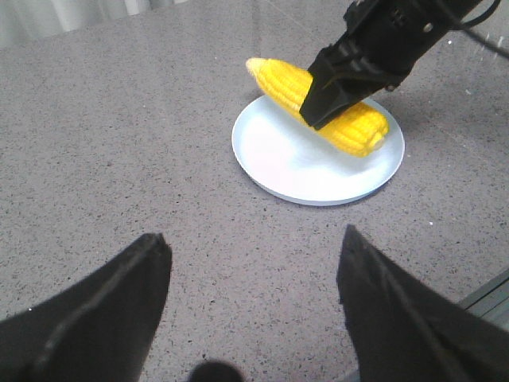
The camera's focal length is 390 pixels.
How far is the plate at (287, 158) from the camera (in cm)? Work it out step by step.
Actual size ≈ 17.6 cm
Opposite edges: (233, 149), (403, 154)
Size in pixels = √((403 − 233)² + (154 − 149)²) = 170 px
Depth = focal length × actual size ÷ size in pixels = 390 × 17.6 ÷ 170 = 40.4 cm
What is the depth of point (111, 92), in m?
0.517
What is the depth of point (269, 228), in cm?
36.5
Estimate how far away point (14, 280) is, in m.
0.339
